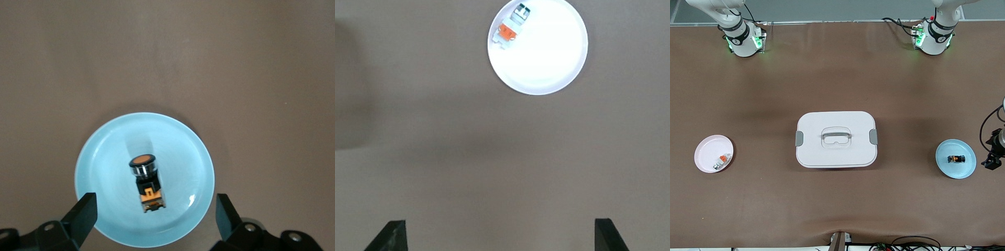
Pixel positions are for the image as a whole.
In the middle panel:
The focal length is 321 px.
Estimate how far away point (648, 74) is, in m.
0.608
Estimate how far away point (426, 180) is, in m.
0.662
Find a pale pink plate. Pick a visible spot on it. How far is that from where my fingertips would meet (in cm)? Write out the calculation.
Where the fingertips would meet: at (500, 225), depth ≈ 16.4 cm
Pale pink plate: at (548, 50), depth ≈ 60.2 cm
Forward = object depth − fingertip depth = 60.2 − 16.4 = 43.8 cm
Right of the fingertips ≈ 6.1 cm
Down from the fingertips ≈ -17.2 cm
Total distance = √(forward² + right² + down²) = √(43.8² + 6.1² + (-17.2)²) = 47.4 cm
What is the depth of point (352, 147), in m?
0.652
